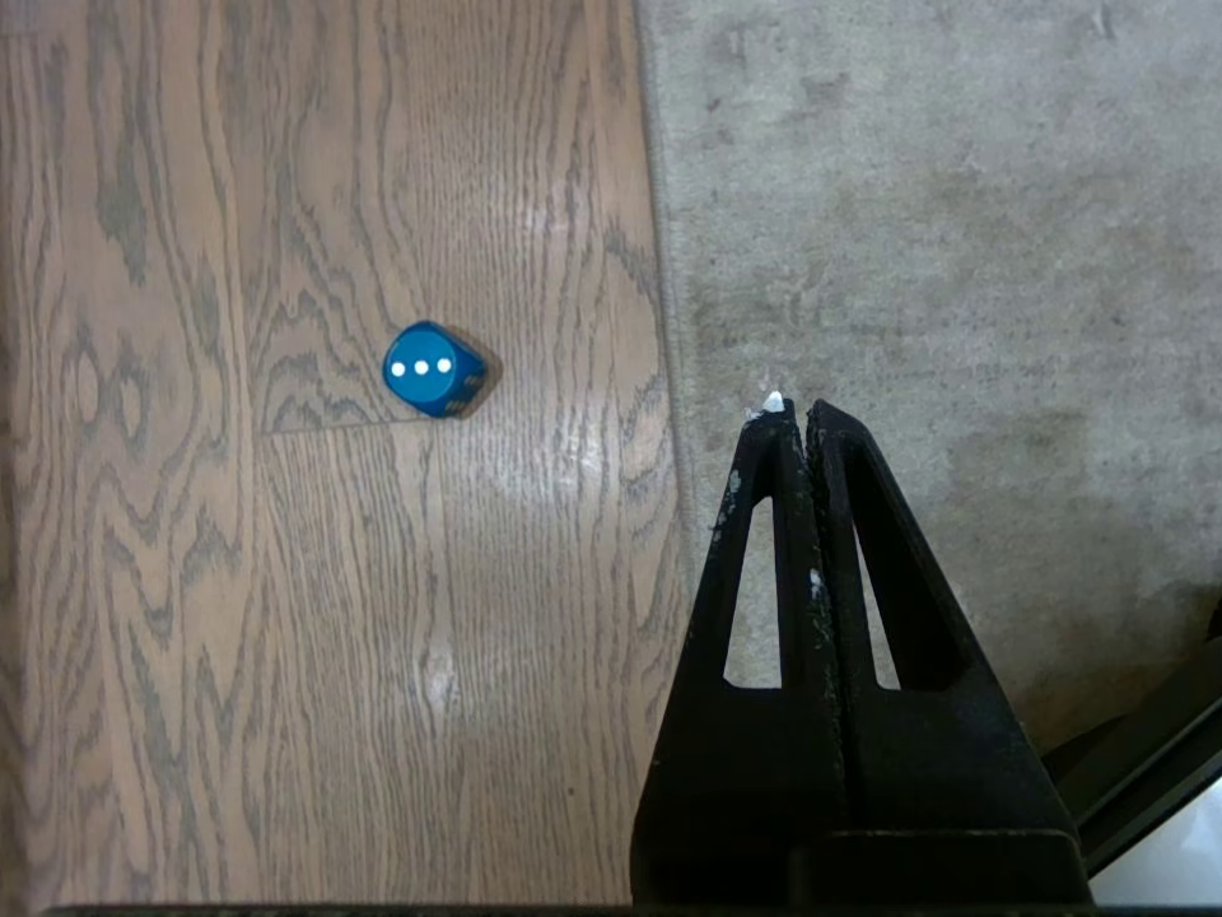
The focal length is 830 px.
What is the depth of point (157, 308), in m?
0.574
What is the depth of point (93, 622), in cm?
57.9
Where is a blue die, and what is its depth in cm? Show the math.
Pixel: (433, 367)
Opposite edges: (395, 341), (470, 400)
Apparent span = √((470 − 395)² + (400 − 341)²) = 95 px
True span ≈ 5.8 cm
Depth = focal length × true span / apparent span = 830 × 5.8 / 95 = 50.7 cm
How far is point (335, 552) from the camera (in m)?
0.573
